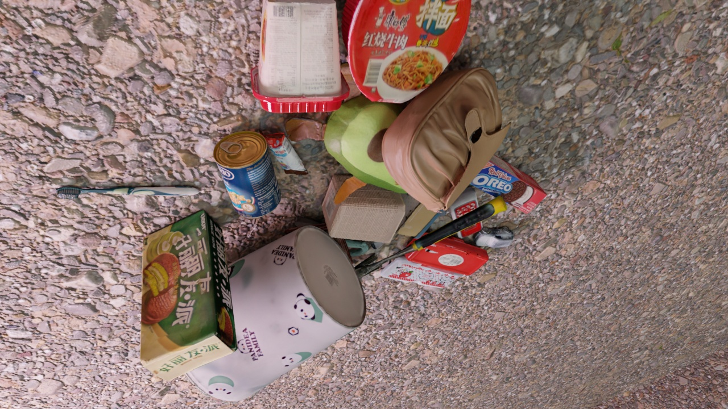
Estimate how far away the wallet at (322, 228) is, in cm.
94.8
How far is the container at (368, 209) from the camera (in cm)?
87.8
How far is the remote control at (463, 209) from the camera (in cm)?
103.2
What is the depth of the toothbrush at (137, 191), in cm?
75.9
